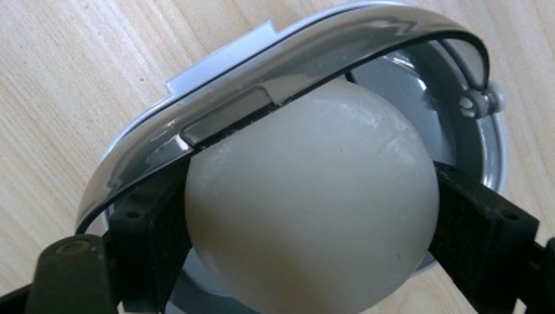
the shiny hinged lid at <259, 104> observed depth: 7.1 cm
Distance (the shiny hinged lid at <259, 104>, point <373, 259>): 4.8 cm
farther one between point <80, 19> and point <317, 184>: point <80, 19>
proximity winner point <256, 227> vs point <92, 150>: point <256, 227>
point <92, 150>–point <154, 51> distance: 5.3 cm
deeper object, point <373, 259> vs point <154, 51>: point <154, 51>
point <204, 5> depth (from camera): 12.6 cm
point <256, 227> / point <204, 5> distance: 9.4 cm
